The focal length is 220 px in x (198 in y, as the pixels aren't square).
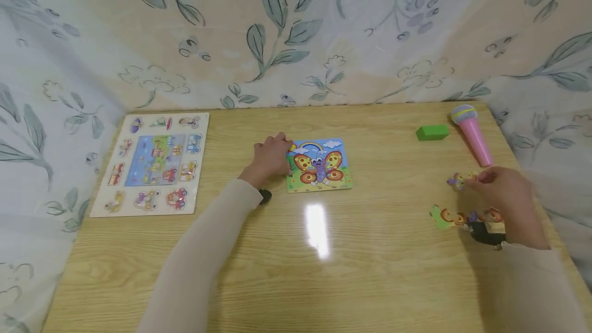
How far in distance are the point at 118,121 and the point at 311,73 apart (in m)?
0.531

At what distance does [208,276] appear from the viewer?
0.289 meters

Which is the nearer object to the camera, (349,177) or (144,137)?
(349,177)

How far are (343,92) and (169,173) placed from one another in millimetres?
482

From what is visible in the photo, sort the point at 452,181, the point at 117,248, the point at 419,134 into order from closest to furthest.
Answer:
the point at 117,248 < the point at 452,181 < the point at 419,134

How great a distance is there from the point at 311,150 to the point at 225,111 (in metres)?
0.272

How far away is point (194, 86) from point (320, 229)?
461mm

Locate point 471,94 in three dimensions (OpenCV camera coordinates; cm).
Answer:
(48.4, -21.8, 59.2)

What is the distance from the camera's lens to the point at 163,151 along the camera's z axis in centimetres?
53.7

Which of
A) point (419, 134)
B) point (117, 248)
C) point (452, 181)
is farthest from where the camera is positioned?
point (419, 134)

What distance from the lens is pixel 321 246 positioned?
441mm

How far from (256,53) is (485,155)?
0.578 m

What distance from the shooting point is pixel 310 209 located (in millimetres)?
470

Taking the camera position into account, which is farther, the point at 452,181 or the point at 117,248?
the point at 452,181

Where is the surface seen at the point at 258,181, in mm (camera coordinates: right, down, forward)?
(-65, 31, 400)

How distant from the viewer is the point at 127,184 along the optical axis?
49.8cm

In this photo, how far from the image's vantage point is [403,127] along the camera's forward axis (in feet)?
1.878

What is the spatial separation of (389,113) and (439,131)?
131mm

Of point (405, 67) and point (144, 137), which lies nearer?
point (405, 67)

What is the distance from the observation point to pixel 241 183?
0.363 m

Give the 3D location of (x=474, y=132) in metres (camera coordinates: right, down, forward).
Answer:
(0.438, -0.091, 0.529)

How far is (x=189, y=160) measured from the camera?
0.525 meters

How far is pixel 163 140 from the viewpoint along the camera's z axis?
55.2 centimetres
